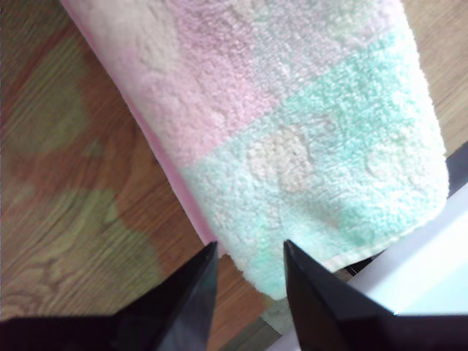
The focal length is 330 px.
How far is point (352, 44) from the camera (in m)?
0.149
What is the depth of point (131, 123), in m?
0.166
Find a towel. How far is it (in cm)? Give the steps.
Location: (285, 116)
Edges: (160, 162), (405, 17)
Size in the image = sqrt((405 - 160)^2 + (162 - 17)^2) = 285 px
Physical size ≈ 13.3 cm
Distance = focal length * physical size / size in the image = 330 * 13.3 / 285 = 15.4 cm
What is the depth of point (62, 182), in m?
0.174
